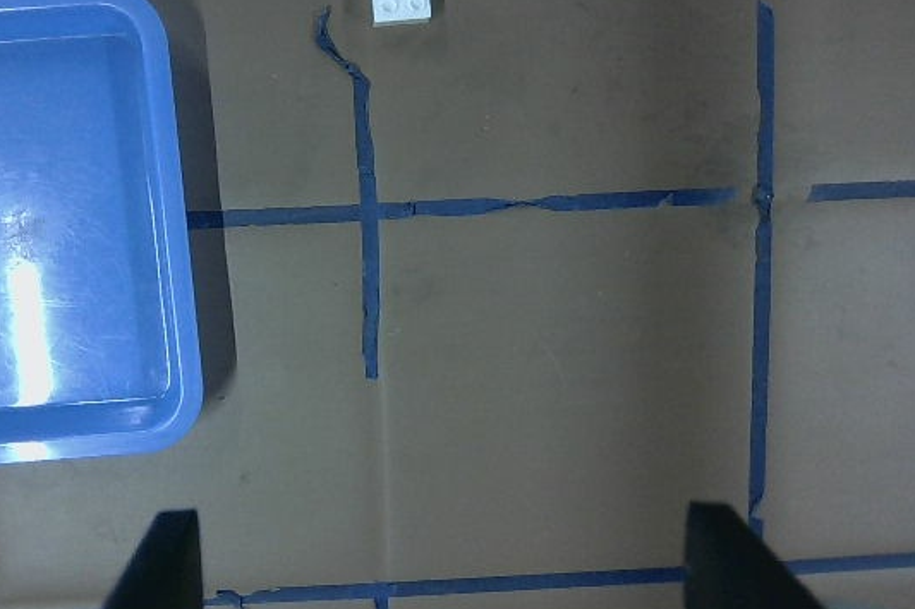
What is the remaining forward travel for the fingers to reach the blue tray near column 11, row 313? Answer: Approximately 0.311 meters.
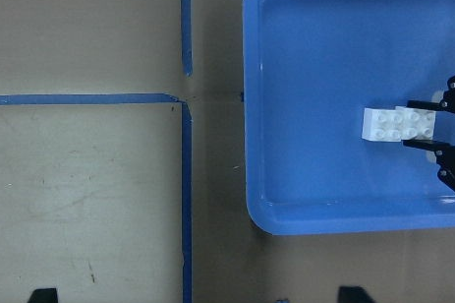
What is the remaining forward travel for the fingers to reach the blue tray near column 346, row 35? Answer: Approximately 0.321 meters.
